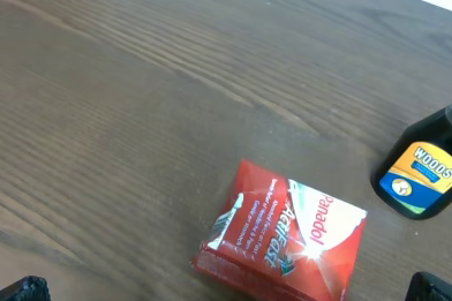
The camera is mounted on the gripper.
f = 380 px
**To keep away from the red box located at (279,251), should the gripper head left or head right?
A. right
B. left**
B. left

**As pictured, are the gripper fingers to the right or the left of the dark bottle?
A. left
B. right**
A. left

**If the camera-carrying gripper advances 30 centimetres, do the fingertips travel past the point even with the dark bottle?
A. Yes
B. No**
A. Yes

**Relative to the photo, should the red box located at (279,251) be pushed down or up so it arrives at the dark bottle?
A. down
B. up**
B. up

